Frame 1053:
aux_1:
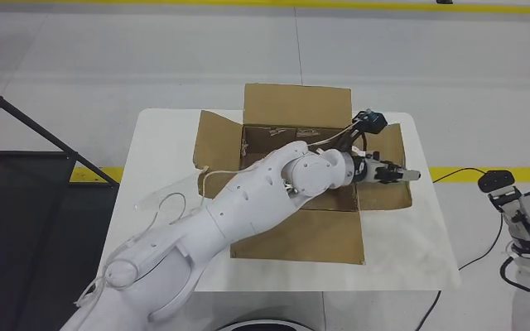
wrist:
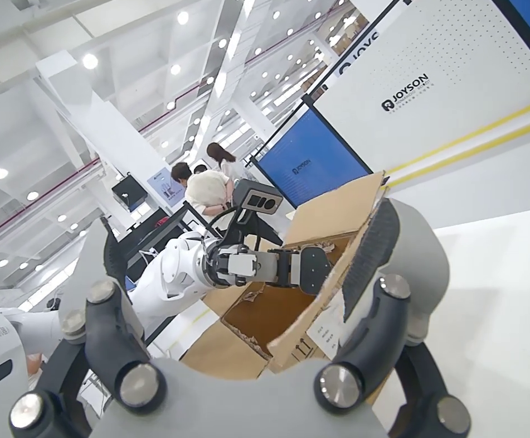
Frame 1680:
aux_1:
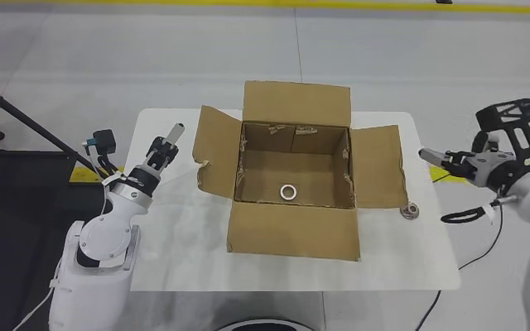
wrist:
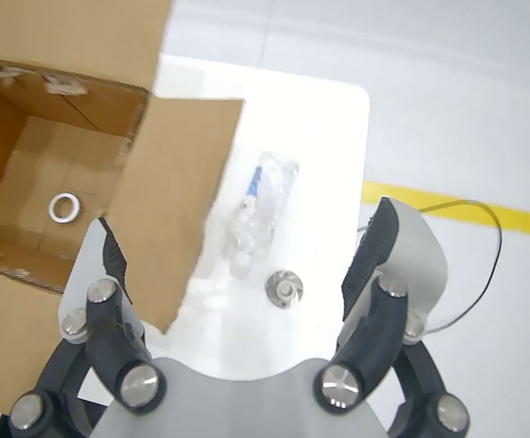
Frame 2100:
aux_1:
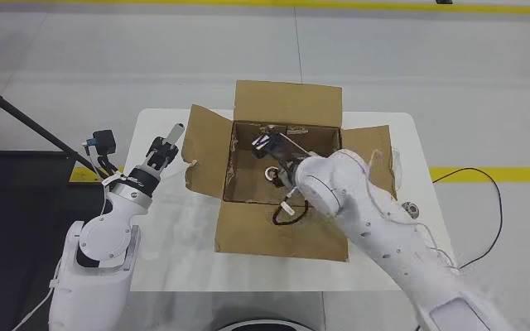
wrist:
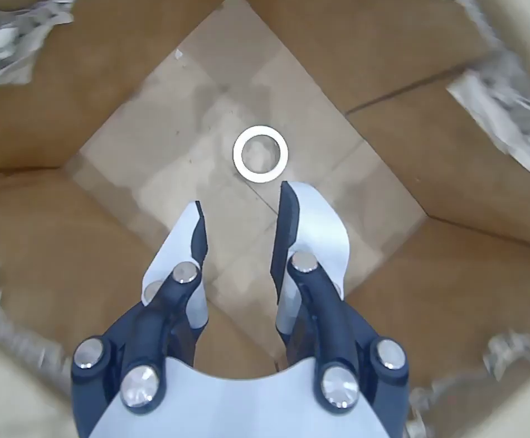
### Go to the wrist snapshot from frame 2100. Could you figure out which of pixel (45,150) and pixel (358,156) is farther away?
pixel (358,156)

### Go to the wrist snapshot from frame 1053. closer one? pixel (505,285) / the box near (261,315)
pixel (505,285)

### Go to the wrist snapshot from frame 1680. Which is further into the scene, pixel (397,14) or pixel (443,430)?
pixel (397,14)

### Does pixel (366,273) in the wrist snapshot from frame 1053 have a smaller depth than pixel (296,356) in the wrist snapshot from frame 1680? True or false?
true

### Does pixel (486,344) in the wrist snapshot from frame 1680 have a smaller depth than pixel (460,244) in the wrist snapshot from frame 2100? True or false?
false

